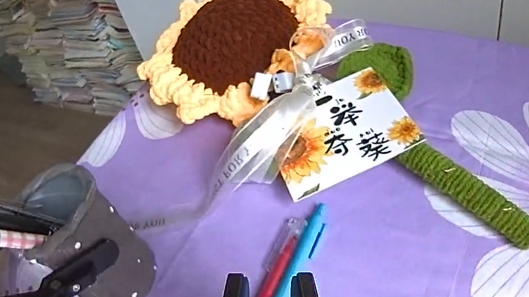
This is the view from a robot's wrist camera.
If a level laser beam moves downward across the image from its top, which of the sunflower card at x=358, y=128 or the crocheted sunflower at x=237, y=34 does it cross first?
Answer: the crocheted sunflower
Starting above the crocheted sunflower, does the gripper need to move left in the image to reach the sunflower card at x=358, y=128?
Answer: no
Suppose the wrist-camera picture is spun 180 degrees. Of the sunflower card at x=358, y=128 or the crocheted sunflower, which ends up closer to the image's bottom?
Answer: the crocheted sunflower
After a 90-degree counterclockwise rotation of the image, is the crocheted sunflower positioned above or below the sunflower card at x=358, y=128?
Answer: below
